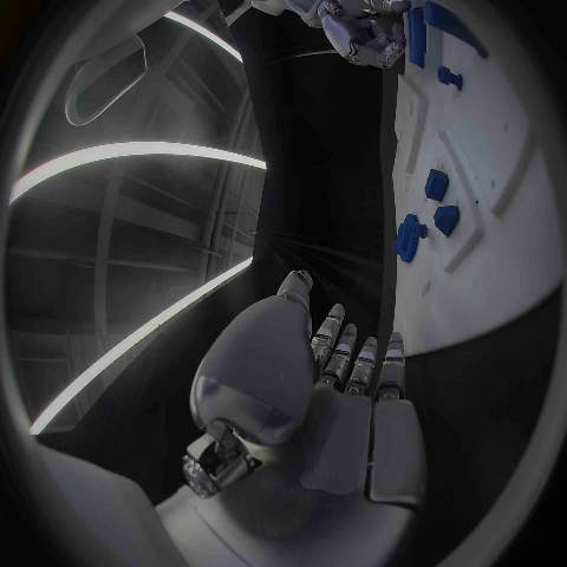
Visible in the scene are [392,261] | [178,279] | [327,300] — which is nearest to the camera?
[392,261]

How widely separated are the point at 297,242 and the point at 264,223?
0.439m

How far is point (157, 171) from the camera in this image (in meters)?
1.447

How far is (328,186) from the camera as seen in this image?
117.7 cm

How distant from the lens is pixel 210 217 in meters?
1.969

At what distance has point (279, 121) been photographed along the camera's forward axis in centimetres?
108.2

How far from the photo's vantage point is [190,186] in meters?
1.904

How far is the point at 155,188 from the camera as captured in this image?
1.480 m

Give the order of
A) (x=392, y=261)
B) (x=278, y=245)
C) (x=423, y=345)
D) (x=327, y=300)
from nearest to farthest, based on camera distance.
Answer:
(x=423, y=345)
(x=392, y=261)
(x=327, y=300)
(x=278, y=245)

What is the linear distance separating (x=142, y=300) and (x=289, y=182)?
87.19 inches

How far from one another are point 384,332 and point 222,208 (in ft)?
7.500

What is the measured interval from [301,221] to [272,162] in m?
0.675

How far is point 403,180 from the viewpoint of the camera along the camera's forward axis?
23.6 cm

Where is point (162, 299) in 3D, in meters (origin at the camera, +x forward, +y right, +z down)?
(1.916, -1.786, 0.170)

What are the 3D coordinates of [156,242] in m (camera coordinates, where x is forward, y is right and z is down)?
(1.652, -1.673, -0.438)

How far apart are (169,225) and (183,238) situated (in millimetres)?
327

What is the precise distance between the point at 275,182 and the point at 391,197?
138.2cm

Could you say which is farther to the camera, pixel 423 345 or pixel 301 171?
pixel 301 171

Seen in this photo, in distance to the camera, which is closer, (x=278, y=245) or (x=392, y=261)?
(x=392, y=261)

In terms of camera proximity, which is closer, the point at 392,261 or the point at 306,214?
the point at 392,261

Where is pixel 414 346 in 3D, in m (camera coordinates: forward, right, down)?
(0.148, 0.152, 0.059)

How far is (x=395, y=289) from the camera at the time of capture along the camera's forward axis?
0.849 ft

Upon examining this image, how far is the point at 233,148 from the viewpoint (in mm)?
2055
